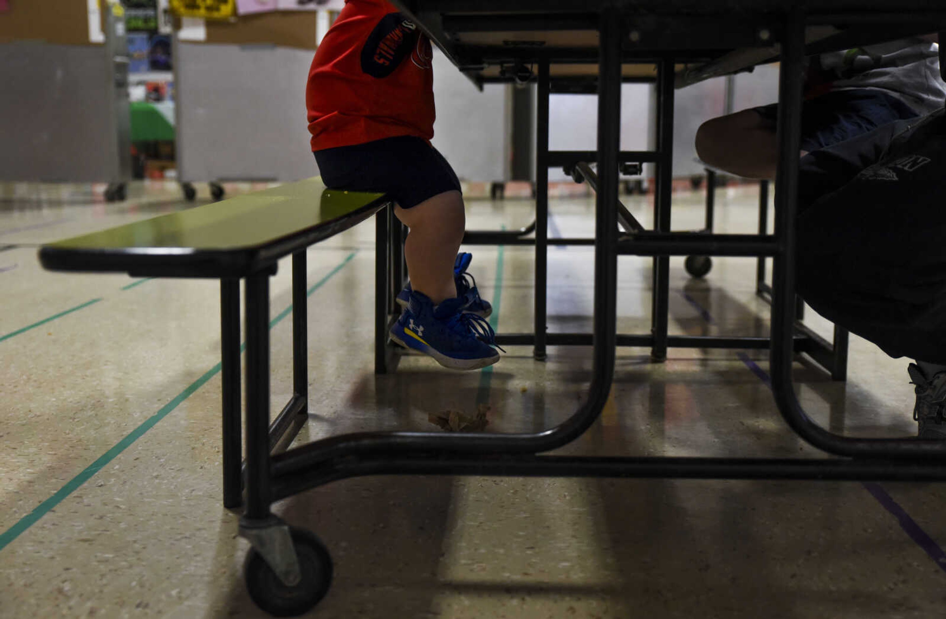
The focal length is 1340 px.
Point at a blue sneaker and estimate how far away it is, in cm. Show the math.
Location: (446, 333)
Edge pixels: (401, 315), (498, 354)
Span in pixels = √((498 − 401)² + (354 − 315)²) = 105 px
Real span ≈ 17.0 cm
Distance = focal length × real span / span in pixels = 1340 × 17.0 / 105 = 217.0 cm
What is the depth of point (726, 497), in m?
1.86
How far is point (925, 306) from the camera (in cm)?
179.3
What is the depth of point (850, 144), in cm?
213.8
